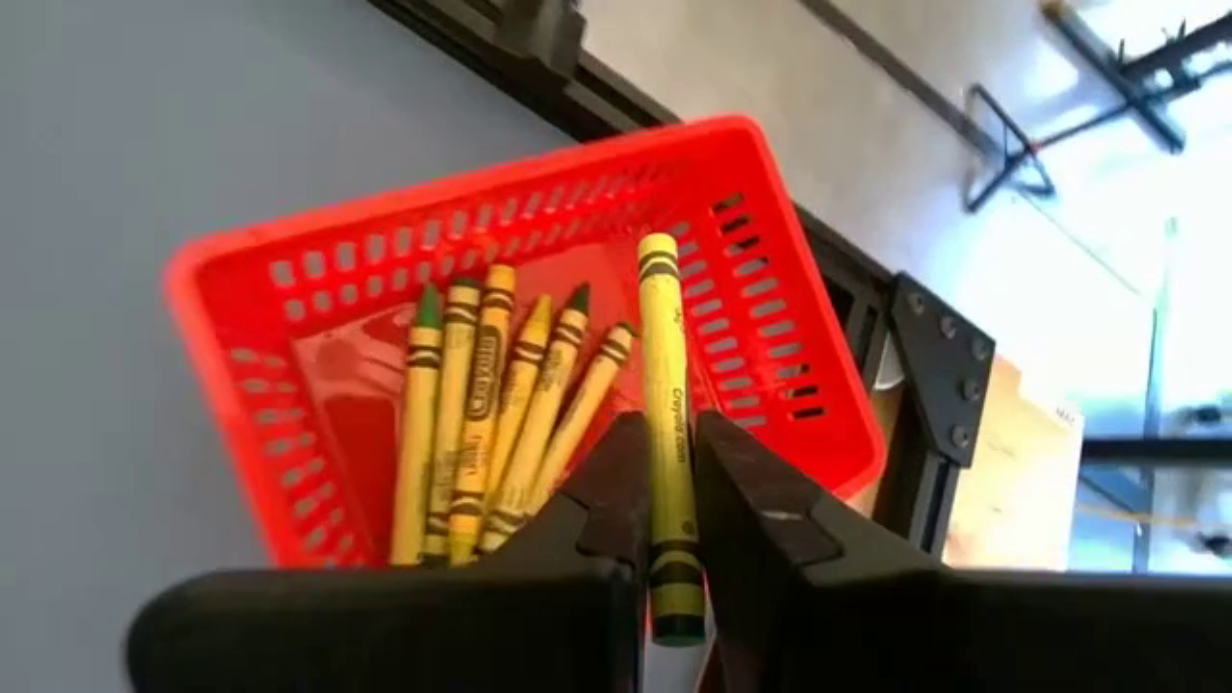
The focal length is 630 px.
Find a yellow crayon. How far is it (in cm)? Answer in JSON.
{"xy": [609, 359], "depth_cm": 20.4}
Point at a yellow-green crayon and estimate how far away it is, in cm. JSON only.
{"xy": [678, 595], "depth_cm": 8.8}
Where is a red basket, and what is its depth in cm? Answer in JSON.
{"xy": [293, 289], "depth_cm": 15.1}
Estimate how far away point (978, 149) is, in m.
1.703
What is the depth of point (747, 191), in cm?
19.0
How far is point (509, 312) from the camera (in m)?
0.189
